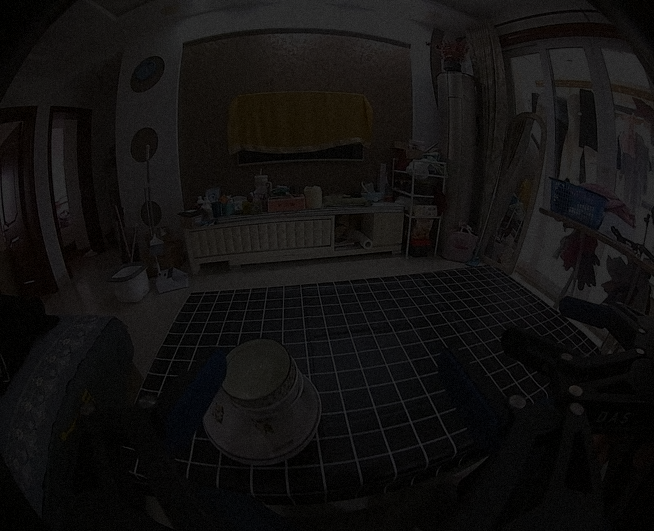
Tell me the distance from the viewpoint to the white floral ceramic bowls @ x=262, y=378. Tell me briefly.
Approximately 296 millimeters.
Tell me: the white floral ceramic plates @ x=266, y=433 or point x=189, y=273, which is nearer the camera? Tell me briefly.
That's the white floral ceramic plates @ x=266, y=433.
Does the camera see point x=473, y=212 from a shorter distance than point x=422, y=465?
No
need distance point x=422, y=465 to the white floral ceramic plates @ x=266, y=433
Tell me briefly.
It comes to 230 millimeters.
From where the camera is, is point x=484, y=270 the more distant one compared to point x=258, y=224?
No
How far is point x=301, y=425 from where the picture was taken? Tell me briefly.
It's about 303 millimeters away.
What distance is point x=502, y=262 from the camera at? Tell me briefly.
Looks like 2080 millimeters.
